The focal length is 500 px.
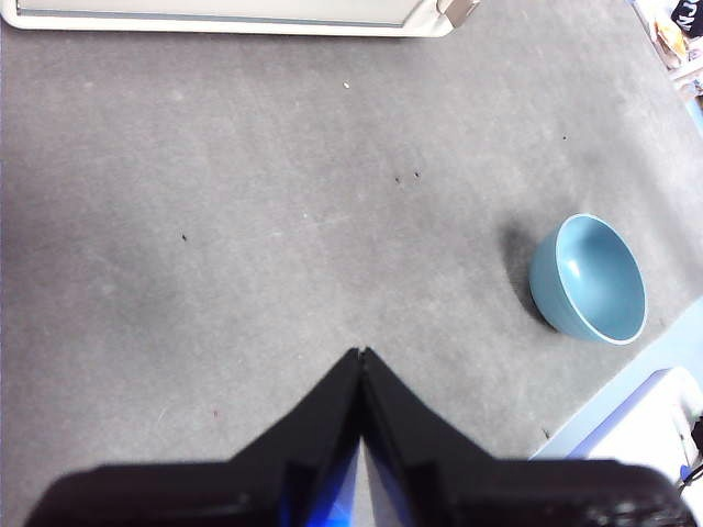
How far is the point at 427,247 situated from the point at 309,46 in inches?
7.87

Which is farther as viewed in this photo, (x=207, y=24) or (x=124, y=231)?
(x=207, y=24)

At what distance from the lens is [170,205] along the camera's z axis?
0.322 meters

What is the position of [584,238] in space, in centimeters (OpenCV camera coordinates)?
(21.9, -2.5, 48.7)

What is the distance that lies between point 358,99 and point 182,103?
155mm

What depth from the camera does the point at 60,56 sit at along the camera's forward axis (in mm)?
317

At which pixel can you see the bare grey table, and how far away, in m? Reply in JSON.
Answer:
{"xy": [221, 243], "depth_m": 0.331}

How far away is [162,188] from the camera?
323 mm

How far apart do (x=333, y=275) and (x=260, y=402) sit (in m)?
0.105

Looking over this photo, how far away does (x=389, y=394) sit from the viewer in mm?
102

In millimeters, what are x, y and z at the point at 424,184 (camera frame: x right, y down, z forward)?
(58, -71, 447)

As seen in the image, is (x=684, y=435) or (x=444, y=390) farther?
(x=684, y=435)

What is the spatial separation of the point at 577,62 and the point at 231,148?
1.726 ft

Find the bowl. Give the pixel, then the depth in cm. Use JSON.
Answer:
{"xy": [593, 280], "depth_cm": 50.0}

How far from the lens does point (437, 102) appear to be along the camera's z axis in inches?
19.41

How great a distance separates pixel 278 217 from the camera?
1.180ft

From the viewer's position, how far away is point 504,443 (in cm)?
40.0

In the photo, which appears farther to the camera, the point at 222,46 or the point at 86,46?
the point at 222,46

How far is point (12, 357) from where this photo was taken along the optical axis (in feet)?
0.836
